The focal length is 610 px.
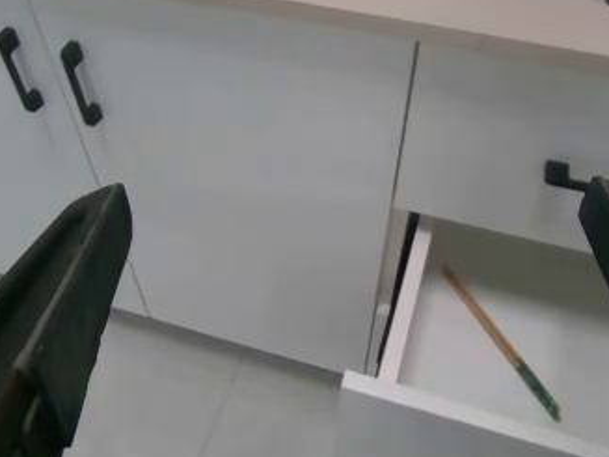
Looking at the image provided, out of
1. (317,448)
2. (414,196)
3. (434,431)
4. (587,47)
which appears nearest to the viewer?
(587,47)

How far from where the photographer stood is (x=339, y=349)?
0.97 meters

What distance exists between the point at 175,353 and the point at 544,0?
2.947 ft

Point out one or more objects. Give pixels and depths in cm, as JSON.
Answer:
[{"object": "drawer", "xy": [395, 325], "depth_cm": 63.7}]

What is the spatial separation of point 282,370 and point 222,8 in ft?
2.47

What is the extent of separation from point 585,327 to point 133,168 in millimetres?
614

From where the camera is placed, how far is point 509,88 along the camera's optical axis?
527mm

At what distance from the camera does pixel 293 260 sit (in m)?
0.82

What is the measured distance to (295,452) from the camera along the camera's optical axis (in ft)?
3.48

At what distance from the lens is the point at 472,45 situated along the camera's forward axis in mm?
493

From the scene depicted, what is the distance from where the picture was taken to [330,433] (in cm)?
107.6

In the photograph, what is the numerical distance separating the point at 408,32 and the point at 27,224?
712mm

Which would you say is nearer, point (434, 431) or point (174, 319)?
point (434, 431)

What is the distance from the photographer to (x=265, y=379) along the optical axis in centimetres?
113.8

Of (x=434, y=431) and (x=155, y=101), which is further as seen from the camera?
(x=155, y=101)

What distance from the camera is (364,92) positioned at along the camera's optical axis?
1.899 feet

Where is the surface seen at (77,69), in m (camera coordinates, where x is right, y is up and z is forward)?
(-0.249, 0.173, 0.674)

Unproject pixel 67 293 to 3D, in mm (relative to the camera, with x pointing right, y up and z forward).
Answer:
(-37, -10, 96)
